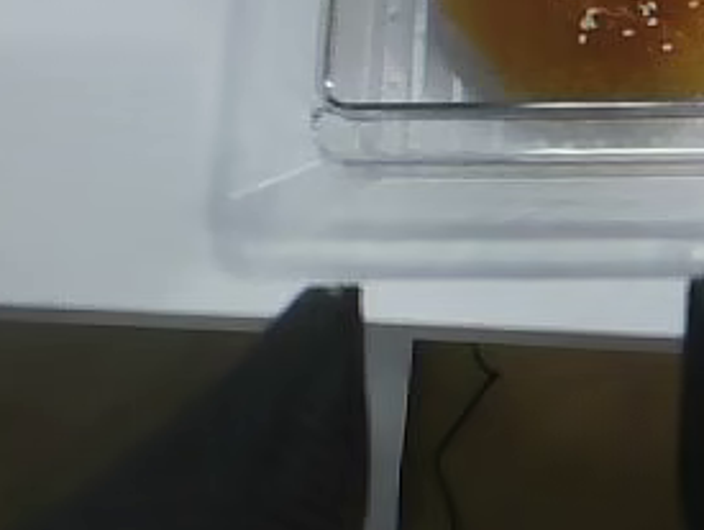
Prompt: Of the two, point column 131, row 513 and point column 387, row 272, which is closest to the camera? Tell me briefly.
Response: Looks like point column 131, row 513.

Prompt: Tell me how far into the scene point column 464, row 244 sits, measured from the camera. Answer in a sentence.
Response: The camera is 32.7 centimeters from point column 464, row 244.

Prompt: How far off is point column 188, row 505 from whoever took this picture? Tell me briefly.
Response: 8.2 centimeters, roughly.

Prompt: Checking: how far is point column 131, row 513 from point column 661, row 34? Tell me briefly.
Response: About 24.4 centimeters, straight-line.

